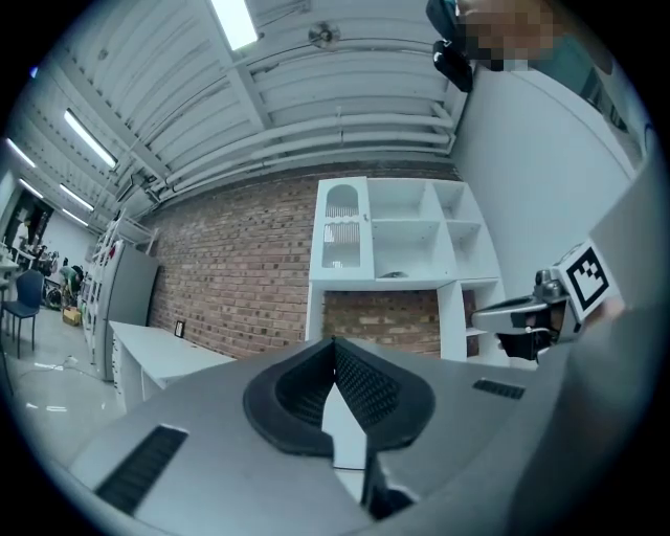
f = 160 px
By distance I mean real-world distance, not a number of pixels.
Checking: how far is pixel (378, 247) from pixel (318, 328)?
634 mm
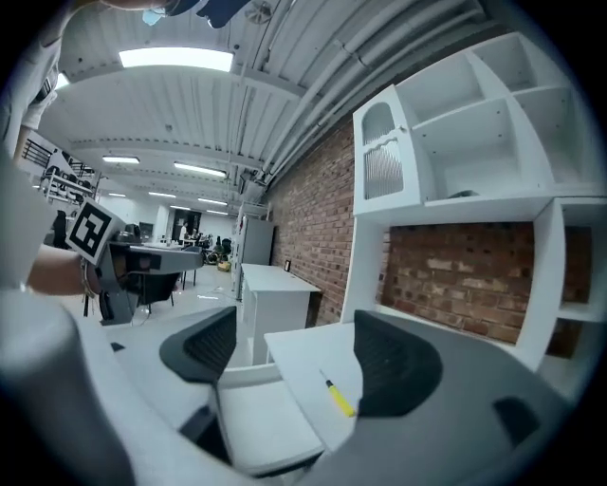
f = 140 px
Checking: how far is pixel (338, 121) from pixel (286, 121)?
855 mm
